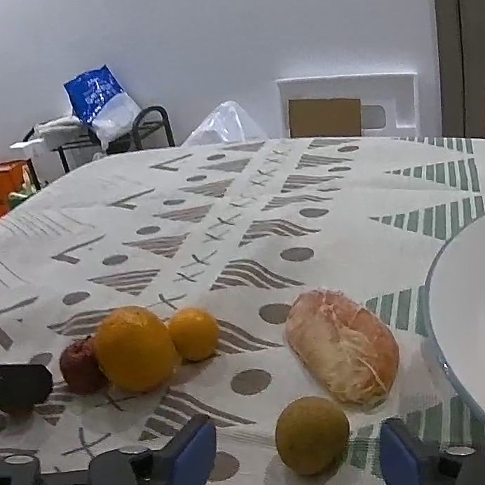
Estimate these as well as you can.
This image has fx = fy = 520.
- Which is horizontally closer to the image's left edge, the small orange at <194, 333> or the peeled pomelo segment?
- The small orange.
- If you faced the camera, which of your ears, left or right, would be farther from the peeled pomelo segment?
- Right.
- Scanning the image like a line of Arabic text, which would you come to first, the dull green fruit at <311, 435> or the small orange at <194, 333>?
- The dull green fruit.
